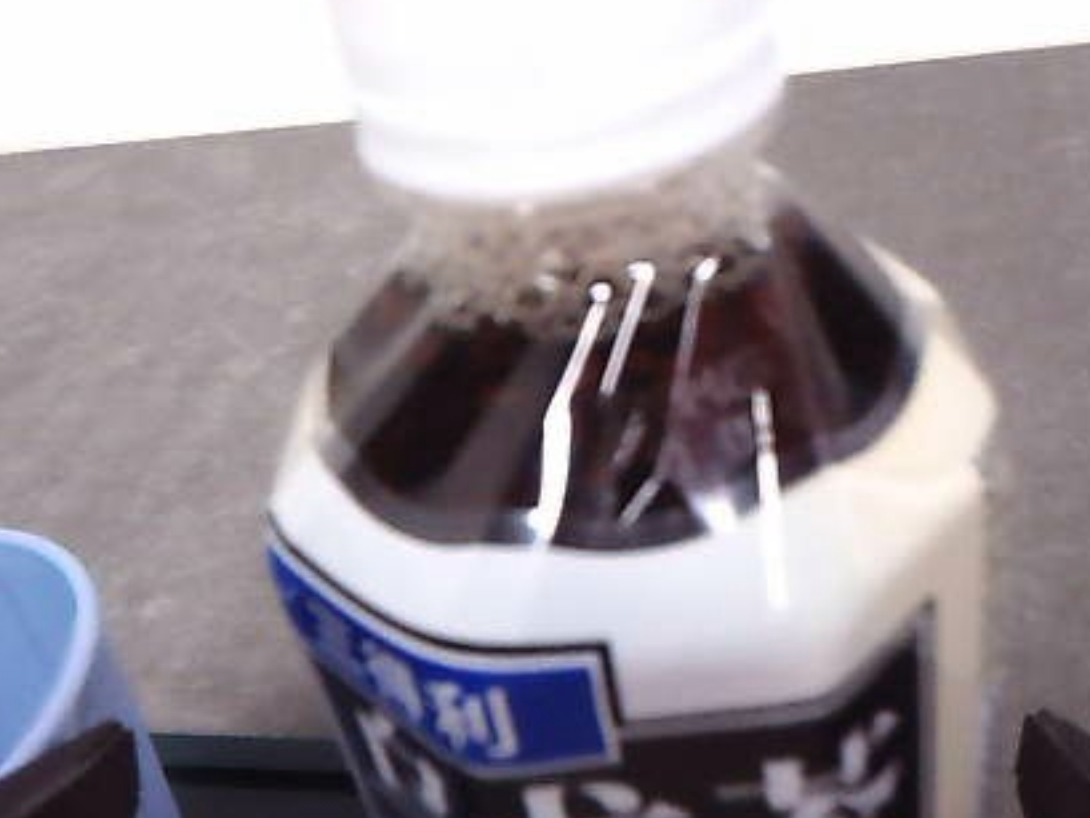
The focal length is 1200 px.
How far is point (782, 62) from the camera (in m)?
0.571
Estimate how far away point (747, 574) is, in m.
0.079
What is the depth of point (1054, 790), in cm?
11.3
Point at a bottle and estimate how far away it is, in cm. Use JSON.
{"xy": [635, 635], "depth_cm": 8.0}
